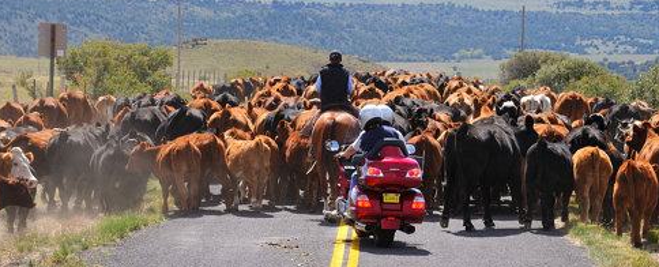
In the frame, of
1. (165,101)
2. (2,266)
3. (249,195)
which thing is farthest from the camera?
(165,101)

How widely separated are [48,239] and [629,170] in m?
7.70

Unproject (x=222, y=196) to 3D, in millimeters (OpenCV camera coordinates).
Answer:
(-1956, 1159, 19126)

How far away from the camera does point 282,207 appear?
17.1 m

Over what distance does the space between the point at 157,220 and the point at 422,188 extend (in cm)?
419

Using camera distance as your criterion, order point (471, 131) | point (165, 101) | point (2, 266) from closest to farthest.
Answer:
point (2, 266), point (471, 131), point (165, 101)

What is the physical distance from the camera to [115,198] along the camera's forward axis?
57.5 ft

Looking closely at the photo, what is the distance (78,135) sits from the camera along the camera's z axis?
18535 mm

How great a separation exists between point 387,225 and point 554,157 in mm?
3883

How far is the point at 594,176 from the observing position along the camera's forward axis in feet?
48.4

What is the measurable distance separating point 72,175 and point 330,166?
572 centimetres

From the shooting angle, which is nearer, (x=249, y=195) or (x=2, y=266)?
(x=2, y=266)

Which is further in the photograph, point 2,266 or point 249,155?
point 249,155

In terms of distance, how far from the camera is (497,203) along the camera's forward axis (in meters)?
17.2

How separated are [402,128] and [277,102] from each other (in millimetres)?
7427

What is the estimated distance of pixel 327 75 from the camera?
15961 millimetres

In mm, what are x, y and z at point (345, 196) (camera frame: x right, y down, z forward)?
(201, 813, 13398)

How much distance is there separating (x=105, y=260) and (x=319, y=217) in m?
4.79

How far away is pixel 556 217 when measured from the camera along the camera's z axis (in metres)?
16.1

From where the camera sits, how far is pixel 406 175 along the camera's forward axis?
11.7 metres

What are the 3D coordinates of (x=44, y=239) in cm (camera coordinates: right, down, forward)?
(-382, 141, 1402)

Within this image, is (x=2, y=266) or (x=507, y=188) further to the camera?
(x=507, y=188)

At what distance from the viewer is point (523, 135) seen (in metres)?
17.9
